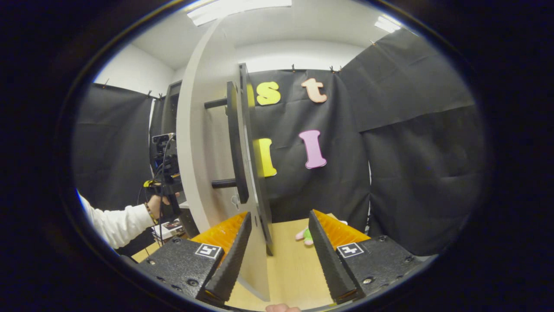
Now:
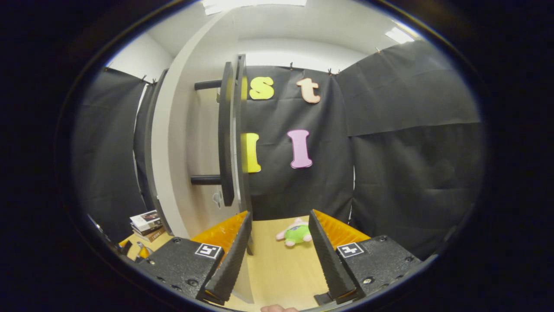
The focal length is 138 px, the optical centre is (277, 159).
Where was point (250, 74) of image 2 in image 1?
[254, 80]
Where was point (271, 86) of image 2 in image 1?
[276, 90]
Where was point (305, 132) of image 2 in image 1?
[316, 132]
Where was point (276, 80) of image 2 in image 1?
[281, 84]
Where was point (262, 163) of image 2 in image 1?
[278, 166]
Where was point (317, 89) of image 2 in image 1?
[322, 88]
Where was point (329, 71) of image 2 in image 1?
[330, 68]
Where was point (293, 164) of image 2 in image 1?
[308, 165]
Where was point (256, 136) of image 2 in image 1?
[269, 141]
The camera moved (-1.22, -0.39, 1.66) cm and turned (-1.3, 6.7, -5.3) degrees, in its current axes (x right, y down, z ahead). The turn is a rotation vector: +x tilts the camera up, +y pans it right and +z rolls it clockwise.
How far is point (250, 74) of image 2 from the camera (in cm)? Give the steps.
In image 1: (254, 80)
Lens distortion: too large to triangulate
Depth by eye ≈ 101.4 cm
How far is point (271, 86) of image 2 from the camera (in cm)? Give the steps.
In image 1: (276, 90)
Lens distortion: too large to triangulate
Depth by eye ≈ 102.1 cm
